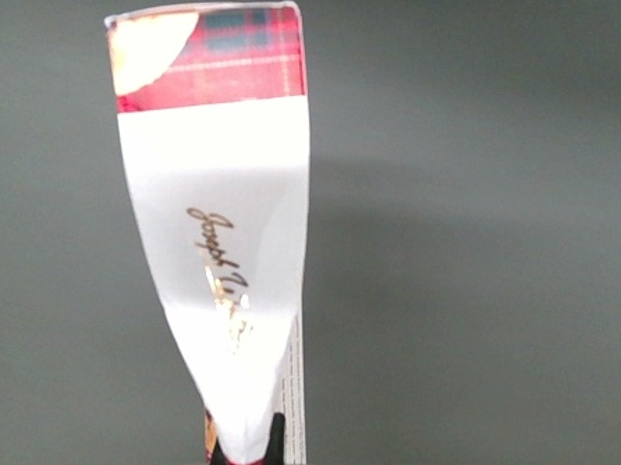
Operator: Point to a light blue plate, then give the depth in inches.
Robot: Not in frame.
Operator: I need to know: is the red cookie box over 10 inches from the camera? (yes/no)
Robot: No.
